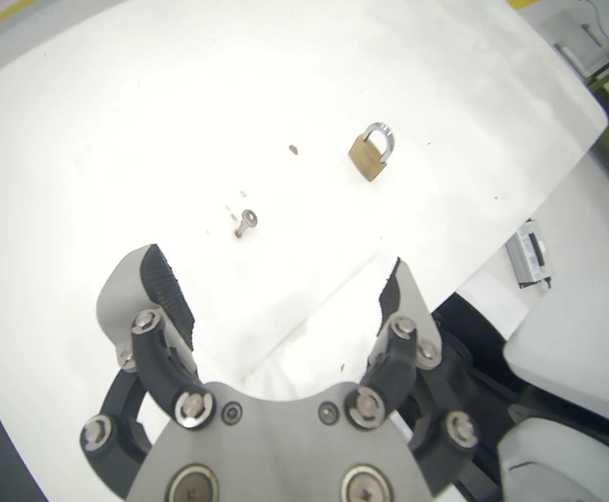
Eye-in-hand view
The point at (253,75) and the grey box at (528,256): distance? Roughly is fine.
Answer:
111 centimetres
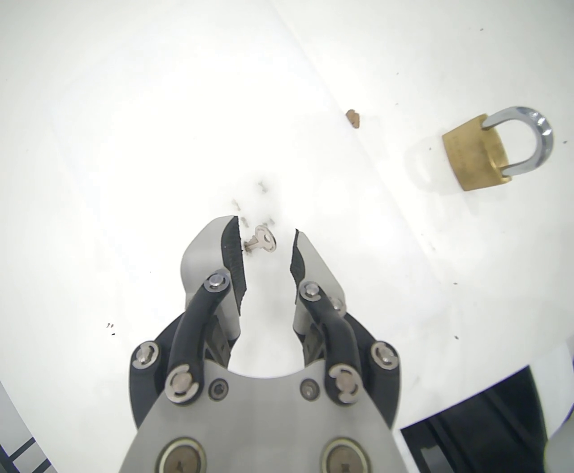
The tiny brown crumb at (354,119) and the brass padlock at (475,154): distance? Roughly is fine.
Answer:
8 centimetres
